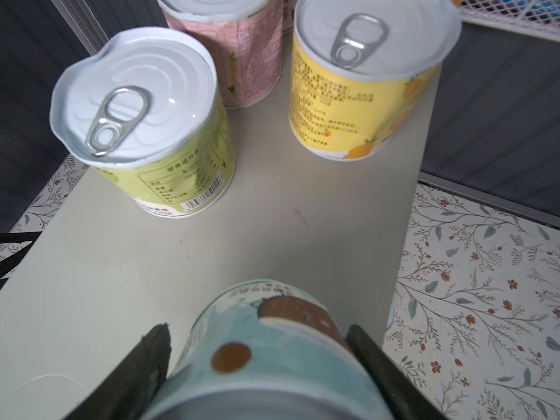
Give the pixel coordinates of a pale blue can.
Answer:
[261, 363]

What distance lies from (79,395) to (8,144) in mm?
663

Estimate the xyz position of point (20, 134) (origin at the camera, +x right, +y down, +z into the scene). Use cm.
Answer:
(-60.2, -16.4, 48.6)

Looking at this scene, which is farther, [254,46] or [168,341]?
[254,46]

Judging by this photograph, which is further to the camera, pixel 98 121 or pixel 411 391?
pixel 98 121

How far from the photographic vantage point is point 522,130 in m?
0.422

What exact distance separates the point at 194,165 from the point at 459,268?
22.06 inches

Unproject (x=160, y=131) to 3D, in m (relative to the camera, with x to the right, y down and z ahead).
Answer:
(-0.051, -0.031, 0.095)

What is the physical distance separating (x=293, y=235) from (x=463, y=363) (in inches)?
19.06

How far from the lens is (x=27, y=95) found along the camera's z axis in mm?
473

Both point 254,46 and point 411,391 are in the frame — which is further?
point 254,46

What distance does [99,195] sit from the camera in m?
0.147

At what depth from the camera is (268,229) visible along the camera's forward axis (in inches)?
5.63

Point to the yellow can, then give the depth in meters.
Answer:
[352,109], 0.120 meters

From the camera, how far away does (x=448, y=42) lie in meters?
0.109

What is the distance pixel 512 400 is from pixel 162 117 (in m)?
0.628

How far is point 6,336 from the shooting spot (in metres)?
0.118

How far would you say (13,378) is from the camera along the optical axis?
0.112 meters

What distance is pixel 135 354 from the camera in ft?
0.237
